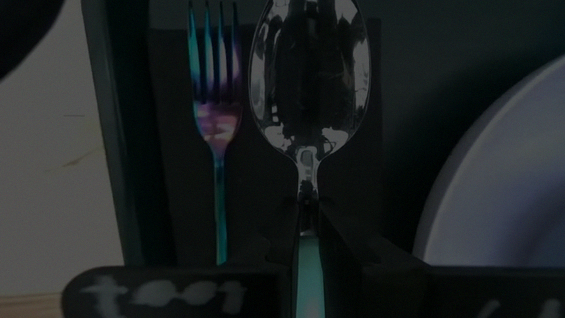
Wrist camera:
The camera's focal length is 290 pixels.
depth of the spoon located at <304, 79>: 9.4 cm
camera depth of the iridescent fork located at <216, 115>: 15.1 cm
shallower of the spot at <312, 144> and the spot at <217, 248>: the spot at <312, 144>
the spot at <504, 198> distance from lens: 18.0 cm
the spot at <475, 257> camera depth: 18.4 cm
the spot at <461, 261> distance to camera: 18.2 cm
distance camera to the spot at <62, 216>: 16.0 cm
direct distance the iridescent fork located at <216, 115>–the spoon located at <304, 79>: 7.1 cm
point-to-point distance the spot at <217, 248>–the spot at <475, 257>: 16.4 cm
